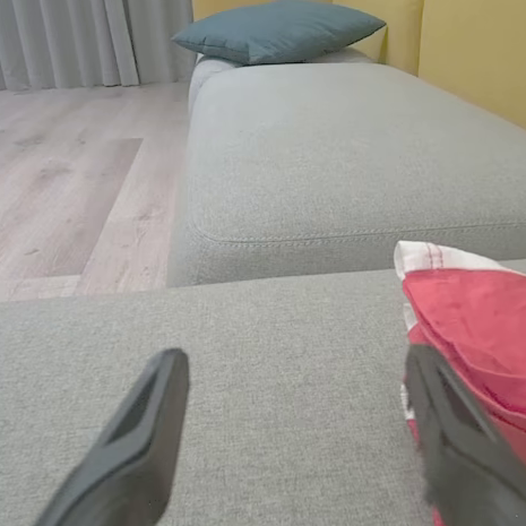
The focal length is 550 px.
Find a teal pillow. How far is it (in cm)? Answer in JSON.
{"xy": [272, 33], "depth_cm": 150.7}
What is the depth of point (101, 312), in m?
0.382
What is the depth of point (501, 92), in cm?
103.9
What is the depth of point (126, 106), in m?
2.813
